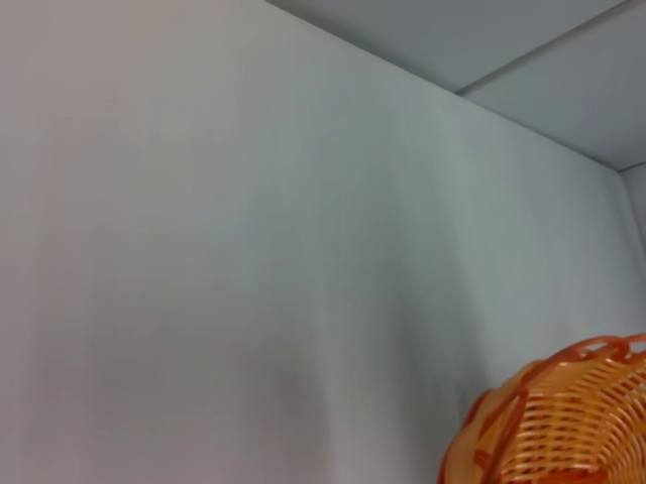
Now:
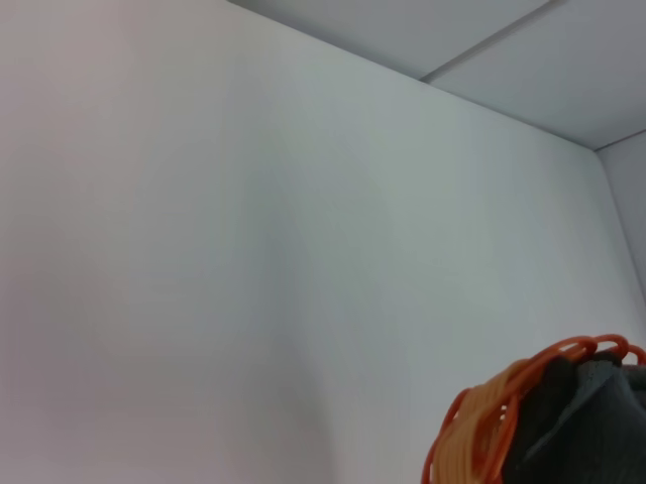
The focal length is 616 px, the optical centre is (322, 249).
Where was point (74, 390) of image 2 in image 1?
[138, 367]
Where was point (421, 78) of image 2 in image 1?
[455, 91]
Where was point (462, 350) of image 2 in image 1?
[492, 356]
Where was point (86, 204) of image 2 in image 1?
[152, 192]
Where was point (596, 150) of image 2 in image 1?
[619, 171]
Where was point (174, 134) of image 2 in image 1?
[232, 131]
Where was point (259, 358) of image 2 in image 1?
[305, 350]
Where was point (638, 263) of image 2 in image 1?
out of view
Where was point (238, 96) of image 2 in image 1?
[290, 98]
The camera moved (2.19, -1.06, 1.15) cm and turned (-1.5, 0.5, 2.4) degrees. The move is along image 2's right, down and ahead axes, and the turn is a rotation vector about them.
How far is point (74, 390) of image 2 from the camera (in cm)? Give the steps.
Same point in image 1: (138, 367)
Lens distortion: small
Corrected for the turn = (138, 367) rotated by (1.5, -0.5, -2.4) degrees = (138, 358)
Shift in x = 138 - 74 = 64 px
Pixels from centre = 138 - 322 = -184 px
Depth = (focal length * move right - pixels from centre * move ahead) / shift = (616 * 2.19 - (-184) * 1.15) / 64 = (1349.04 - (-211.6)) / 64 = 1560.64 / 64 = 24.4 cm
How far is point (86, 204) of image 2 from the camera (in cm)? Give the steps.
Same point in image 1: (152, 192)
Lens distortion: small
Corrected for the turn = (152, 192) rotated by (1.5, -0.5, -2.4) degrees = (143, 183)
Shift in x = 143 - 86 = 57 px
Pixels from centre = 143 - 322 = -179 px
Depth = (focal length * move right - pixels from centre * move ahead) / shift = (616 * 2.19 - (-179) * 1.15) / 57 = (1349.04 - (-205.85)) / 57 = 1554.89 / 57 = 27.3 cm
